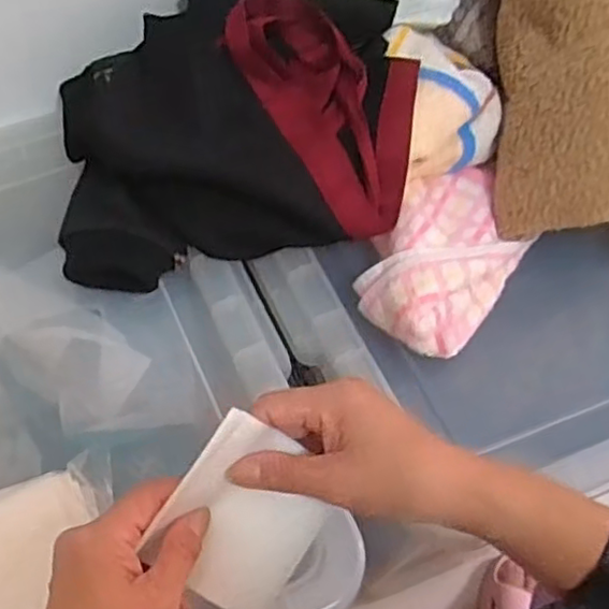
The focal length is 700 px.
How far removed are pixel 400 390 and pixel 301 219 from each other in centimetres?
14.5

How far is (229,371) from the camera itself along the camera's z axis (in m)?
0.530

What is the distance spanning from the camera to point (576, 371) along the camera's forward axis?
2.240ft

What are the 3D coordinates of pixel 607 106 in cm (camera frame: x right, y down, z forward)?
(20.6, -13.3, 51.4)

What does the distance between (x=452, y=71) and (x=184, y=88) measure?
0.658 feet

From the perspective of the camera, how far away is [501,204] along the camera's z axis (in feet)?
1.814

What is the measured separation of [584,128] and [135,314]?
35.1 centimetres

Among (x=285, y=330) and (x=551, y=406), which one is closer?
(x=285, y=330)

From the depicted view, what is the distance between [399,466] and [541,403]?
0.420m

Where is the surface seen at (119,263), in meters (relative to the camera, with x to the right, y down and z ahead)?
(-0.139, -0.030, 0.523)

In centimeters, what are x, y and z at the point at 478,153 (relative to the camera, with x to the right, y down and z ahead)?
(13.8, -11.9, 59.0)

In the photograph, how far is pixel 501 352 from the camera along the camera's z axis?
0.723m

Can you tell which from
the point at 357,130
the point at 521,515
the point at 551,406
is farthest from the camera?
the point at 551,406

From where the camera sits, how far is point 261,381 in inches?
20.34

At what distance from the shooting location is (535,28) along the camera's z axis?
1.808ft

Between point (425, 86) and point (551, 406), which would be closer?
point (425, 86)

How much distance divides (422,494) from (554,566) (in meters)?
0.071

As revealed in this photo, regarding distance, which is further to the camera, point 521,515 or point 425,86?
point 425,86

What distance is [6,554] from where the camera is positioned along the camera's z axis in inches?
16.04

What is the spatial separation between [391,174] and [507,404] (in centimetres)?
32.7

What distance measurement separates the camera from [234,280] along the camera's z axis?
1.810 feet

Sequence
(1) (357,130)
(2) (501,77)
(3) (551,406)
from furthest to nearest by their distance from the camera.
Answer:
(3) (551,406) → (2) (501,77) → (1) (357,130)

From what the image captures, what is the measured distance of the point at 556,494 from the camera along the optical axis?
0.341 meters
